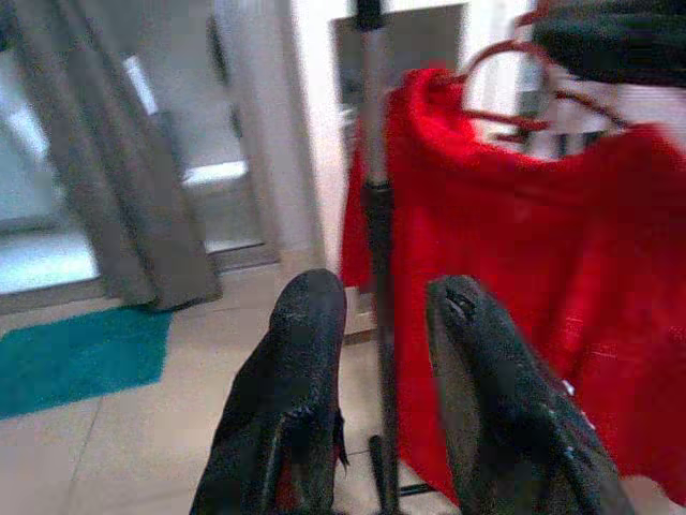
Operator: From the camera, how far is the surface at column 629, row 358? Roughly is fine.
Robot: 0.34m
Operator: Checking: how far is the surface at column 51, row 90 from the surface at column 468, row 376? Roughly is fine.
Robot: 1.08m
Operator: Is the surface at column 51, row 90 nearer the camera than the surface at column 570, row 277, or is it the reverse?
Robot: the surface at column 570, row 277
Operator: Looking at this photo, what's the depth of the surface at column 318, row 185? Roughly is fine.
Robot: 0.88m
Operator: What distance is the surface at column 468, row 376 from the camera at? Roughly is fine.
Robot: 0.07m
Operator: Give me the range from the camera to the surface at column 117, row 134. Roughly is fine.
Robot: 0.95m
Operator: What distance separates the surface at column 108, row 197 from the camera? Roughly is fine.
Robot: 1.01m
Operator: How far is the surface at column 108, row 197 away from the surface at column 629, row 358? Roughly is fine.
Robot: 1.04m
